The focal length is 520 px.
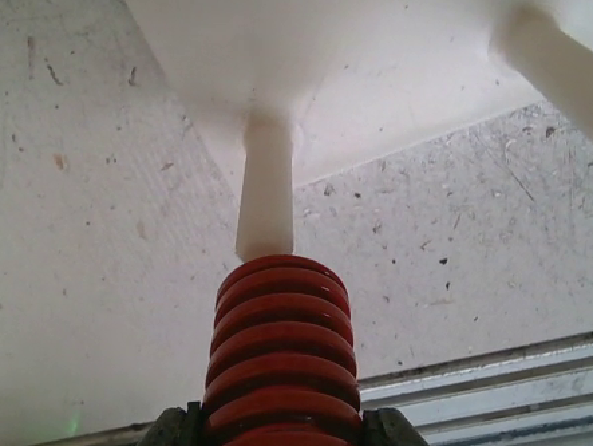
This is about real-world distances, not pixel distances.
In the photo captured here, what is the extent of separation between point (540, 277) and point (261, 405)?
0.177m

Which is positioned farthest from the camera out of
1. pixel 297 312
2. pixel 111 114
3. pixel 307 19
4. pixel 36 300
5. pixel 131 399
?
pixel 131 399

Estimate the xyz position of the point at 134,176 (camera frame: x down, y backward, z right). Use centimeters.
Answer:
(-1.7, -19.2, -6.0)

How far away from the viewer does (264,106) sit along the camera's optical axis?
175 mm

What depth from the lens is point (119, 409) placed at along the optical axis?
0.273 metres

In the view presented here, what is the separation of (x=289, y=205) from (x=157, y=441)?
8.3 cm

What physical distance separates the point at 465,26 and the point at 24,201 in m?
0.166

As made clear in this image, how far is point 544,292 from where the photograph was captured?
0.745 feet

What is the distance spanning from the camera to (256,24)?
16.0 cm

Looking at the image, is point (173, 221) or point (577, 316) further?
point (577, 316)

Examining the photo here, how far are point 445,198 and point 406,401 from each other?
0.124 metres

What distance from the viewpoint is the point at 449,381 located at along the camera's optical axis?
10.07 inches

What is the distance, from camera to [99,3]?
0.158m

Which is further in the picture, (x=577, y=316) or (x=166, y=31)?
(x=577, y=316)

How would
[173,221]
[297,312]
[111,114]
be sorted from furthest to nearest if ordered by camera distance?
[173,221], [111,114], [297,312]

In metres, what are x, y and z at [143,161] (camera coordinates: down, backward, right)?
(-0.022, -0.188, -0.055)

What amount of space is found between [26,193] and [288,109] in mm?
105

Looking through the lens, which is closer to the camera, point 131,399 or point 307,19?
point 307,19

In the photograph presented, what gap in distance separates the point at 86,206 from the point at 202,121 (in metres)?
0.060

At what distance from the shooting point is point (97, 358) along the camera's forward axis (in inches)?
9.82

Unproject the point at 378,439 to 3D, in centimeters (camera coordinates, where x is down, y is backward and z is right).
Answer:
(3.3, -7.7, 1.2)

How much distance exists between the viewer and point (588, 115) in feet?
0.358

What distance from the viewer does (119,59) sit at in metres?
0.168
